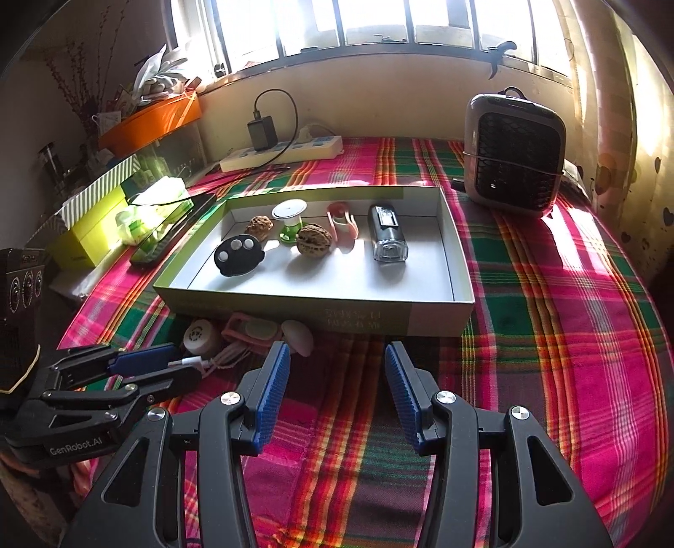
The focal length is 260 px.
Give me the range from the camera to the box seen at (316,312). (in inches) 6.2
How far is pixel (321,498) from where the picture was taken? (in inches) 3.9
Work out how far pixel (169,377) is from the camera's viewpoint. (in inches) 4.9
